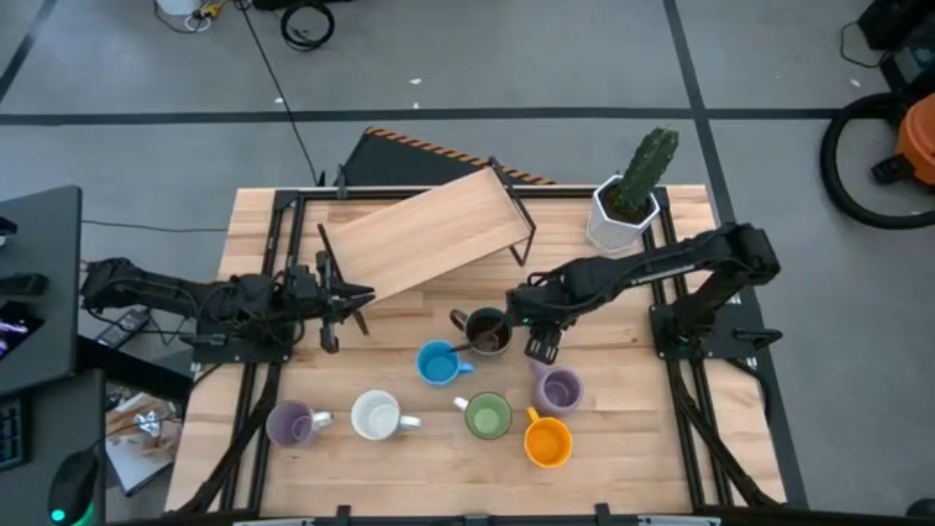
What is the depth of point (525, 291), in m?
0.743
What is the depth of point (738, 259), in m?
0.687
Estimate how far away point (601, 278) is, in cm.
69.2
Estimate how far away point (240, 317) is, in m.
0.784
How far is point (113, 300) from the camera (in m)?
0.811
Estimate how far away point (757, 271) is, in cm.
67.3
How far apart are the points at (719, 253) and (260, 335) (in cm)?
81.7
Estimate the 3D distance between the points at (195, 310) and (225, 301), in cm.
12.5
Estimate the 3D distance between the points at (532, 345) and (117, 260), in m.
0.752
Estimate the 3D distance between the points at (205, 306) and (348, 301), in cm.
24.2
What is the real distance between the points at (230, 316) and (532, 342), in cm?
52.9
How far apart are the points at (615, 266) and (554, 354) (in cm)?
22.3
